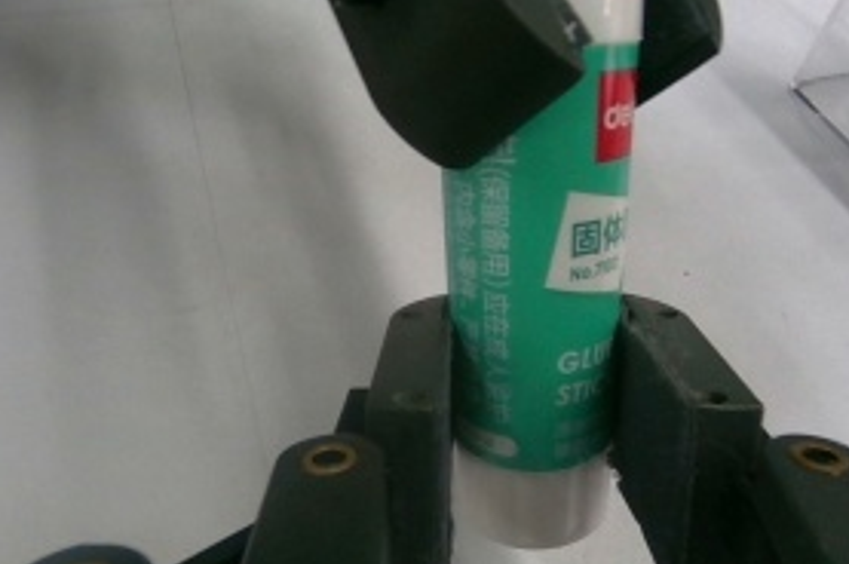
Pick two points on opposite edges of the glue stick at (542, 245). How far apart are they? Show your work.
Actual size ~ 2.2 cm
Opposite edges: (450, 239), (624, 251)
Size in pixels = sqrt((624 - 450)**2 + (251 - 239)**2) = 174 px
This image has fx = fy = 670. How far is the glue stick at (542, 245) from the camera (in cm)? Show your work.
Depth = focal length * actual size / size in pixels = 670 * 2.2 / 174 = 8.5 cm
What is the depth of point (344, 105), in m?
0.222
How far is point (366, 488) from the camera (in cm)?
6.4
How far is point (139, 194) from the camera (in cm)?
18.9
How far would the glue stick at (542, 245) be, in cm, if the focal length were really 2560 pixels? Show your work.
Depth = focal length * actual size / size in pixels = 2560 * 2.2 / 174 = 32.4 cm
